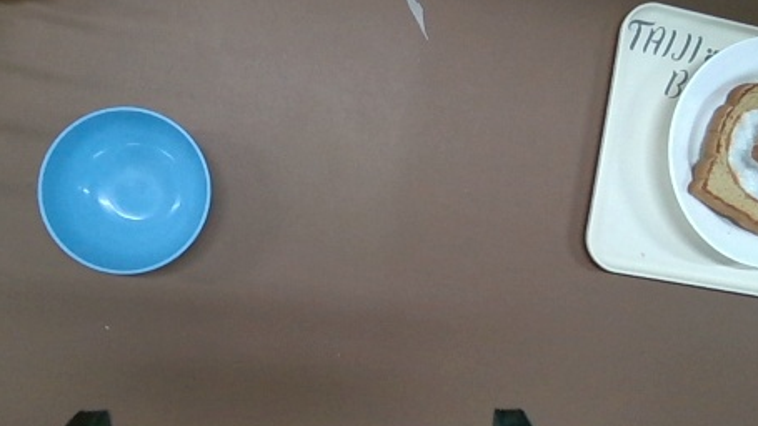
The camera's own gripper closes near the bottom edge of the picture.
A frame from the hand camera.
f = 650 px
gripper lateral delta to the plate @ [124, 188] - left by 18.2cm
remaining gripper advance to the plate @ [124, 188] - 39.5cm
